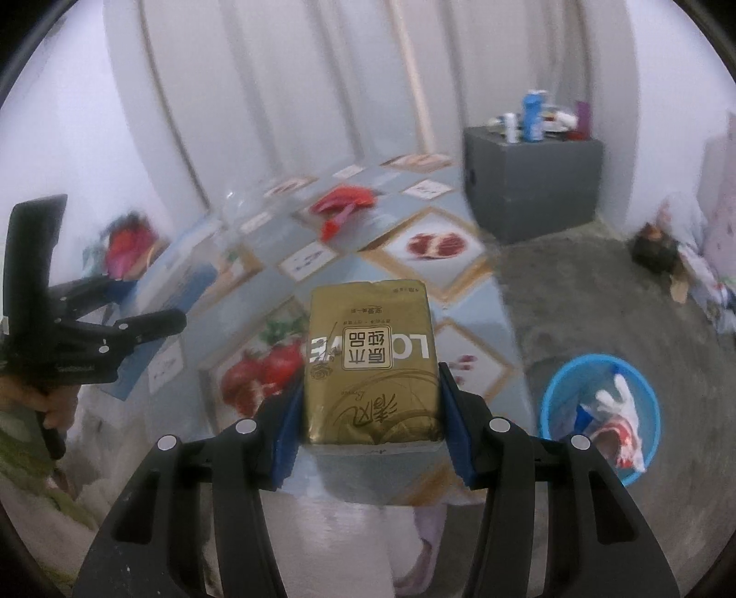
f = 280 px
Q: Would you say the blue bin seen at (x=598, y=414) or the gold tissue pack seen at (x=370, y=364) is farther from the camera?
A: blue bin
Q: Next, the distance between the gold tissue pack seen at (x=370, y=364) and the blue bin seen at (x=598, y=414). Use centimeters. Leave out the unit.
A: 47.0
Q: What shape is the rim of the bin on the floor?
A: Round
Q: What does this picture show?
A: A gripper holds a gold packet over a table with a fruit-patterned cover, with a blue bin on the floor to the right and a grey cabinet in the background.
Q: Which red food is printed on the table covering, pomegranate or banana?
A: Pomegranate
